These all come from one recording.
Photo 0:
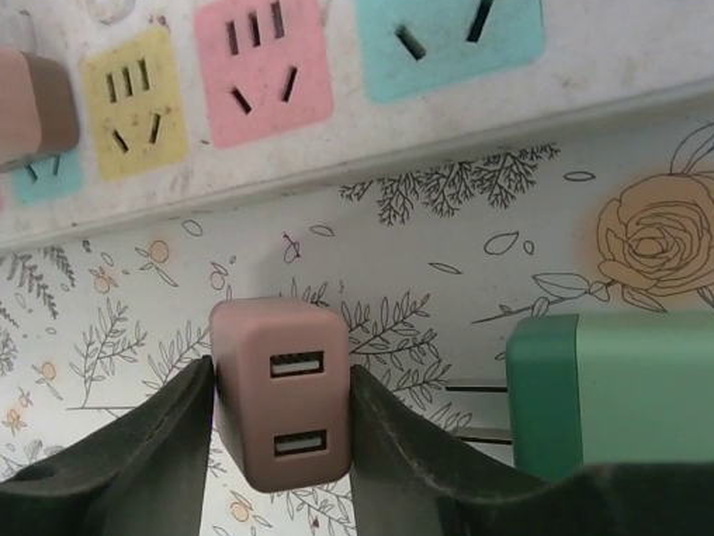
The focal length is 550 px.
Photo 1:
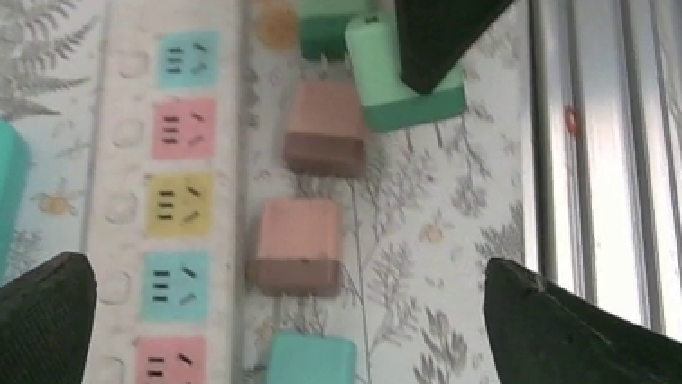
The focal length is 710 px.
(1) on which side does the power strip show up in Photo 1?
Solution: Left
